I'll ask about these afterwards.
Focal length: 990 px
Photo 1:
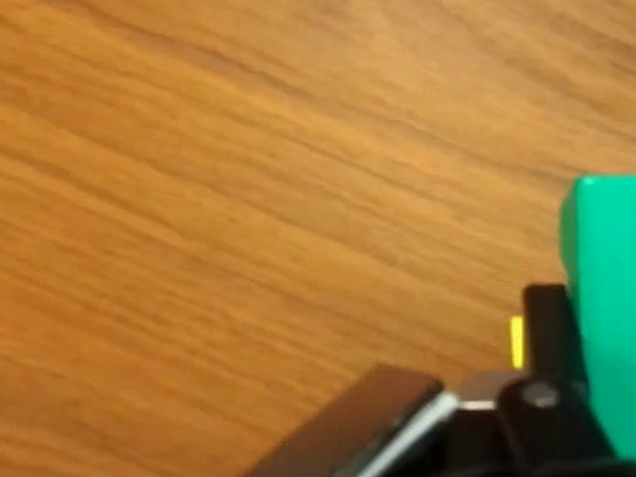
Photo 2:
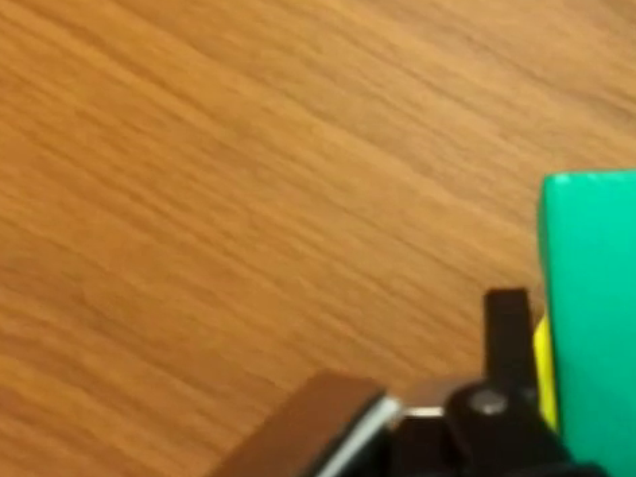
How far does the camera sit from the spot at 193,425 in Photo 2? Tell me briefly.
237 mm from the camera.
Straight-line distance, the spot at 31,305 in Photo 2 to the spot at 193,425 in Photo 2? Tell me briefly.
Around 48 mm, point to point.
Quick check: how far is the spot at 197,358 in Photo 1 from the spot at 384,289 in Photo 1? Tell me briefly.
Looks like 50 mm.
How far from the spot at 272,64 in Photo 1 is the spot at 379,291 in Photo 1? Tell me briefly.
I'd say 67 mm.
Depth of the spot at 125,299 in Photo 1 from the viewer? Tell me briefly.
It's about 265 mm away.
